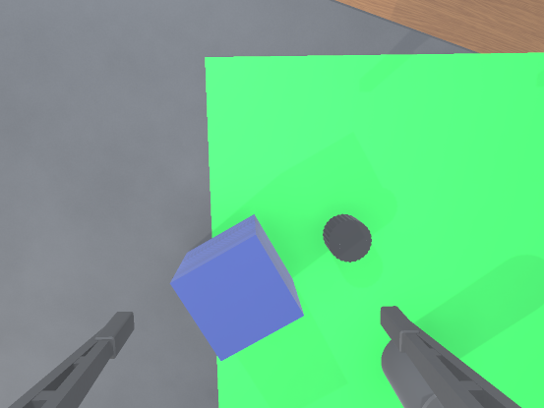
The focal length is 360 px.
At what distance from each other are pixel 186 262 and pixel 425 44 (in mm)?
189

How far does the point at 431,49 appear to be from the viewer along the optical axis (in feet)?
0.695

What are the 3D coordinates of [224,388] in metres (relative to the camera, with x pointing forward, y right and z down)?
(0.242, -0.032, 0.125)

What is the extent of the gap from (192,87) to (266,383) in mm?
199

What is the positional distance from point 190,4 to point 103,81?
0.067 meters

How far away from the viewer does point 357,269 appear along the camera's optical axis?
9.17 inches

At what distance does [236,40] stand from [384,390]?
0.811 ft

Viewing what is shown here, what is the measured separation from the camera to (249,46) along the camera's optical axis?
0.205 m

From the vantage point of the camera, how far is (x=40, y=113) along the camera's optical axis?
8.01 inches

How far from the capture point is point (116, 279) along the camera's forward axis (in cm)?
22.4

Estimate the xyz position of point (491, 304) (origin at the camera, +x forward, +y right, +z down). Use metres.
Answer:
(0.243, 0.145, 0.066)

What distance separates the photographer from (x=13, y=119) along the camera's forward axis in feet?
0.666

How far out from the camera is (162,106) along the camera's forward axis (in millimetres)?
207

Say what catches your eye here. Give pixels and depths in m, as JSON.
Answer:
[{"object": "cap", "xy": [346, 238], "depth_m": 0.211}, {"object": "cube", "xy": [237, 288], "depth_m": 0.178}]

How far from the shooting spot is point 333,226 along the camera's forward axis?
21.1cm
